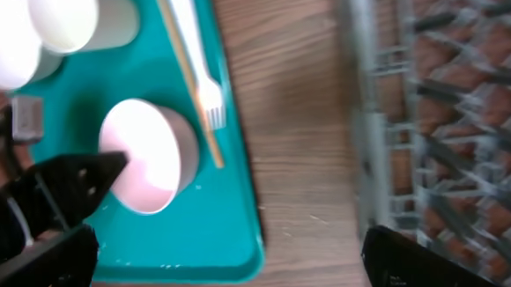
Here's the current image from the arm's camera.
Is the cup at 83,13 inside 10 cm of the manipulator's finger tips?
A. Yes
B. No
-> B
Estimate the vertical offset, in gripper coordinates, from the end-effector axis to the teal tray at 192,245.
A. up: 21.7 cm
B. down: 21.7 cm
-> B
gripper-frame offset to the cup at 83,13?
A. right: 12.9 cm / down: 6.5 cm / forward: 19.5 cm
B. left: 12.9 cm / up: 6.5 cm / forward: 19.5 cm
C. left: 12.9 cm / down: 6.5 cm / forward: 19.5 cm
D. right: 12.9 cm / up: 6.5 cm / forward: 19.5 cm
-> B
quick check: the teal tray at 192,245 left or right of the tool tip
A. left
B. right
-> A
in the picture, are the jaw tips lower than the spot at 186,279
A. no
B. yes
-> A
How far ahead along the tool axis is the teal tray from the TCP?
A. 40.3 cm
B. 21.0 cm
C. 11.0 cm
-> B
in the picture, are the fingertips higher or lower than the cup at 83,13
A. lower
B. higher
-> A
